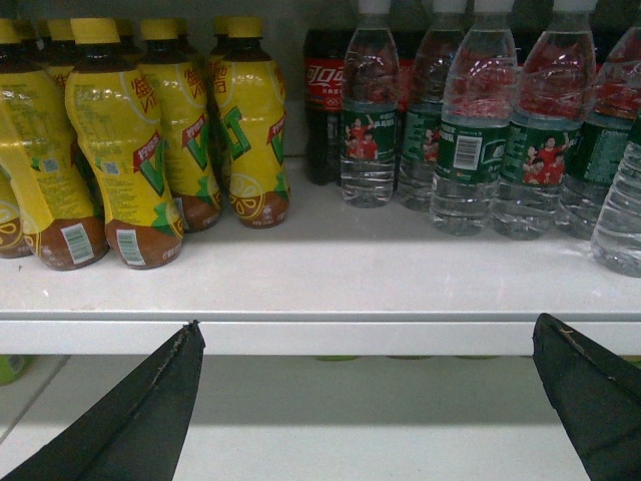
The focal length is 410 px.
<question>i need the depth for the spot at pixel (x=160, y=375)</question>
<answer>The distance between the lens and the spot at pixel (x=160, y=375) is 7.8 centimetres.</answer>
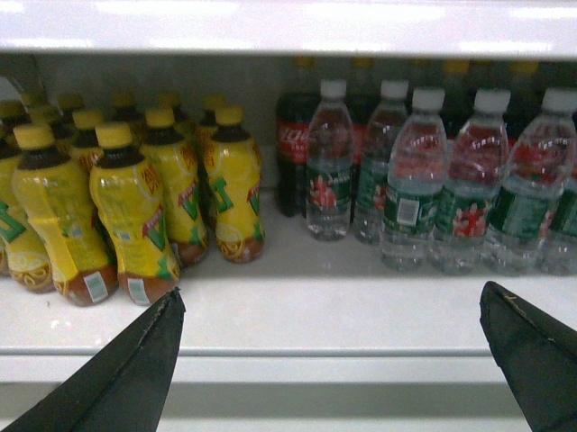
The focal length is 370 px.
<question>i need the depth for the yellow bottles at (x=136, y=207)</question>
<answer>The distance between the lens and the yellow bottles at (x=136, y=207) is 34.9 centimetres.</answer>
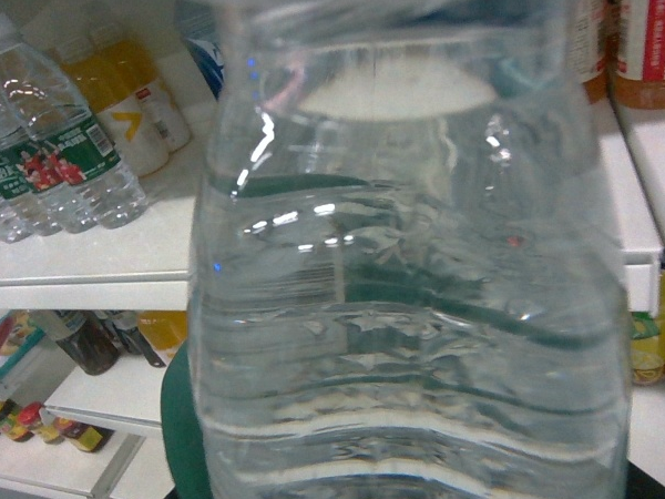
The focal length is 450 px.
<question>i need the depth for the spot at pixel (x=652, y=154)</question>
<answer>The distance between the lens and the spot at pixel (x=652, y=154) is 28.3 centimetres.</answer>
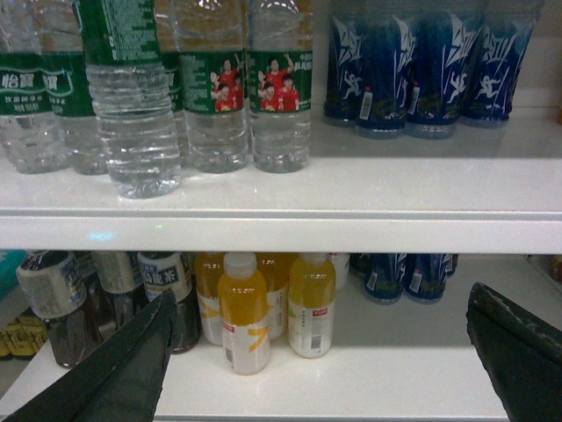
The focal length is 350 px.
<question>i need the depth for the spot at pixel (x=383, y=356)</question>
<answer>The distance between the lens and the spot at pixel (x=383, y=356) is 52.2 centimetres.</answer>
